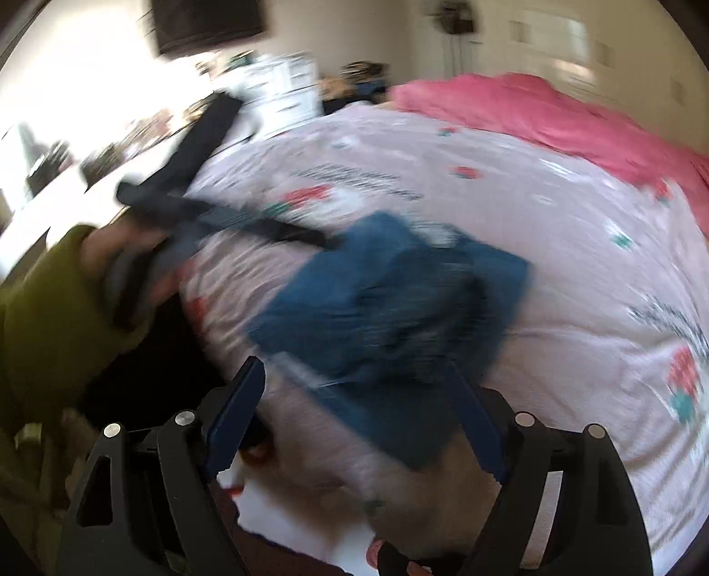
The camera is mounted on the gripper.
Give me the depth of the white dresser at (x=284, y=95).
1321 mm

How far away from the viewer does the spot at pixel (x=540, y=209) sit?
352 mm

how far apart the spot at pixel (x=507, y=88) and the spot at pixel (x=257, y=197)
832 mm

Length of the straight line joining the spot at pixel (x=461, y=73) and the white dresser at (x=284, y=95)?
2407 mm

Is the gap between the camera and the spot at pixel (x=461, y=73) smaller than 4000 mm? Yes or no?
yes

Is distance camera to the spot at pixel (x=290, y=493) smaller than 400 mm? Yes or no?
no

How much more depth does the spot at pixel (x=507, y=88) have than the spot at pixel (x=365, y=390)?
434 mm

